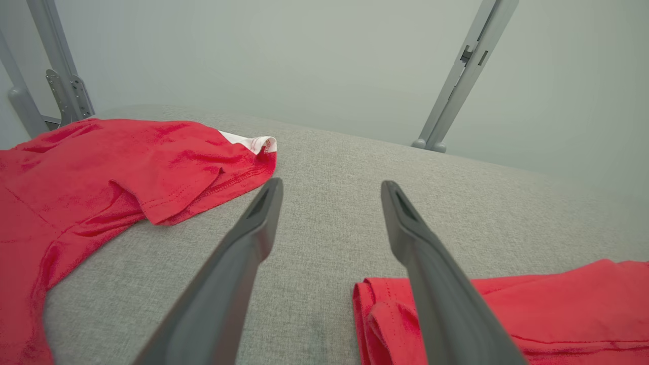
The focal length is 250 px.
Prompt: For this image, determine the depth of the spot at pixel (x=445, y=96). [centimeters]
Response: 63.0 centimeters.

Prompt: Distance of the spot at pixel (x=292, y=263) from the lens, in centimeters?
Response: 19.0 centimeters.

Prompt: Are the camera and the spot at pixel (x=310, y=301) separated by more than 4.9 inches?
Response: Yes.

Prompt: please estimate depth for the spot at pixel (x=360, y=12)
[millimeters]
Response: 528 millimeters.

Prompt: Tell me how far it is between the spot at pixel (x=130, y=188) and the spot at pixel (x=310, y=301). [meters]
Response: 0.156 meters.

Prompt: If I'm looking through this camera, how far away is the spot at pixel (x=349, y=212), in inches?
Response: 9.5 inches.

